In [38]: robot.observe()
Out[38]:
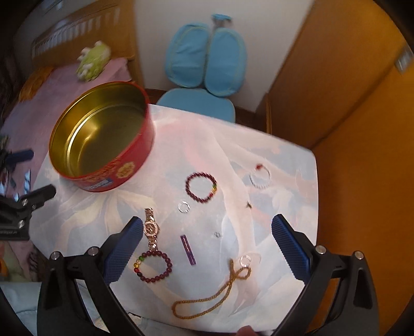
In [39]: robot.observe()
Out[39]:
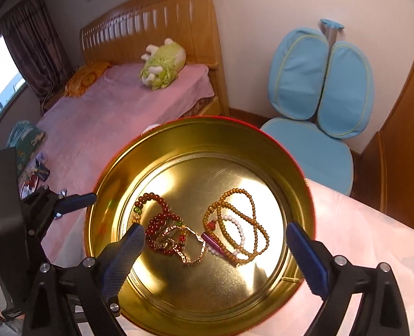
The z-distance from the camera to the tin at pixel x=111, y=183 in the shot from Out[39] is 24 cm.
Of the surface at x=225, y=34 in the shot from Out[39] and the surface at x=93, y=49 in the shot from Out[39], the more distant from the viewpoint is the surface at x=93, y=49 in the shot from Out[39].
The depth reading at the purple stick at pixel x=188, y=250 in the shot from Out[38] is 26 cm.
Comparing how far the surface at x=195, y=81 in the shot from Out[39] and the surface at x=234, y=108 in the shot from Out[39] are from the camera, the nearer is the surface at x=195, y=81 in the shot from Out[39].
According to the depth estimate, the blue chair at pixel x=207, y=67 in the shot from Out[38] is 72 cm from the camera.
